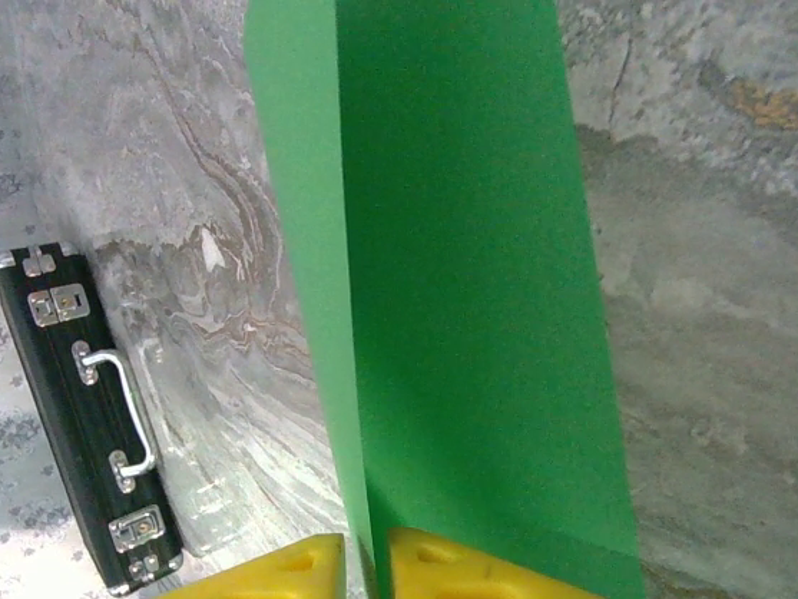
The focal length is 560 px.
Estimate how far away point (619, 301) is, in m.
0.088
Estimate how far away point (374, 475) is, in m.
0.151
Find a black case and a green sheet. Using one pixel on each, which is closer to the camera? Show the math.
Black case: at (50, 301), depth ≈ 44.5 cm
Green sheet: at (417, 118), depth ≈ 10.7 cm
Comparison: 10.7 < 44.5
Closer to the camera: green sheet
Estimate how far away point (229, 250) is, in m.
0.210
